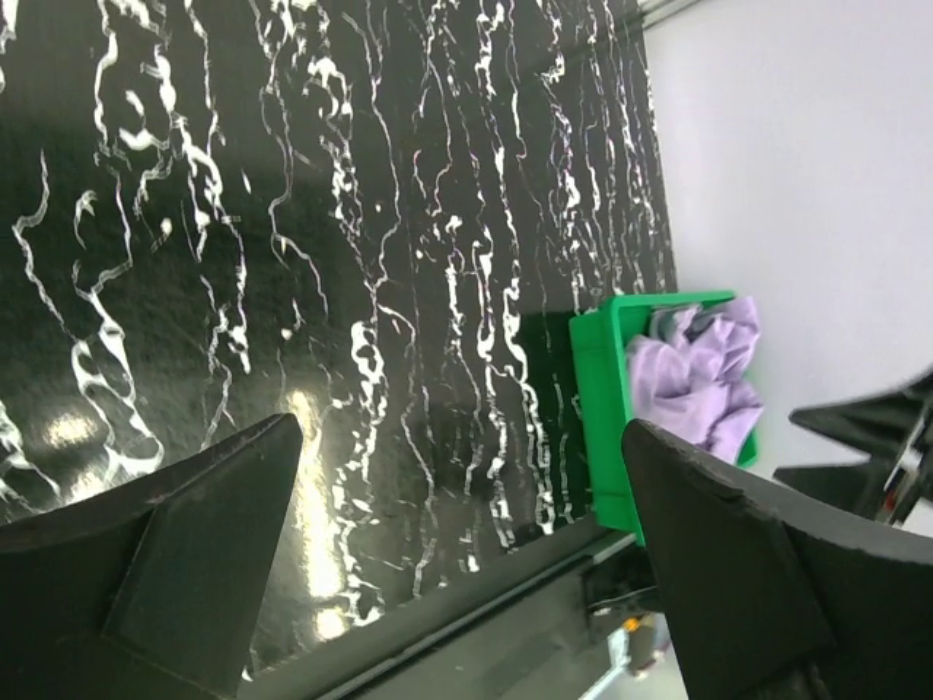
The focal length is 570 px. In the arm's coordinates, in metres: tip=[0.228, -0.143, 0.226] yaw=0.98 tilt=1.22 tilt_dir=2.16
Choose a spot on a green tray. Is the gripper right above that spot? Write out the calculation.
Green tray: pixel (601, 334)
Spot straight below the gripper: (160, 442)
Error right in the picture ≈ 0.377 m
Error up in the picture ≈ 0.118 m
Picture right, in the arm's axes = (cos(yaw), sin(yaw)) = (cos(0.98), sin(0.98)) = (0.557, 0.830)
Picture up, in the arm's axes = (-sin(yaw), cos(yaw)) = (-0.830, 0.557)
Move = error right × picture right + error up × picture up = 0.377 × (0.557, 0.830) + 0.118 × (-0.830, 0.557) = (0.112, 0.379) m
New position = tip + move = (0.228, -0.143) + (0.112, 0.379) = (0.340, 0.236) m
Length of the move = √(0.112² + 0.379²) = 0.395 m
Lined up (within 0.02 m)? 0.395 ≥ 0.02, so no
